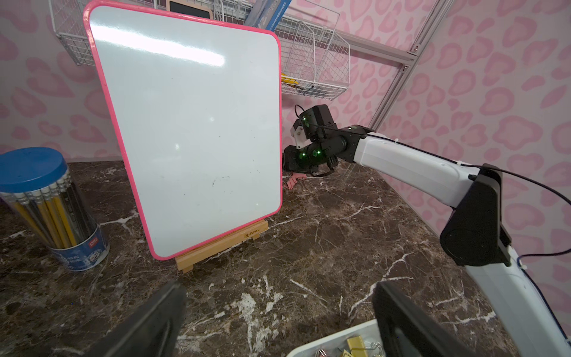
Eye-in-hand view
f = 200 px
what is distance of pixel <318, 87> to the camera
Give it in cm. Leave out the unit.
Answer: 49.8
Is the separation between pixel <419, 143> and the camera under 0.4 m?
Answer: no
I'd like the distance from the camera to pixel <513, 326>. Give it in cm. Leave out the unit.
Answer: 27.8
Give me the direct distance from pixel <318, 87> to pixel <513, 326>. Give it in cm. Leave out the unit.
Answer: 51.5
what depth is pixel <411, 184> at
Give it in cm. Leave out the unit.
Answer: 33.7
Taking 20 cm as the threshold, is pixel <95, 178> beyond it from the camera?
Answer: yes
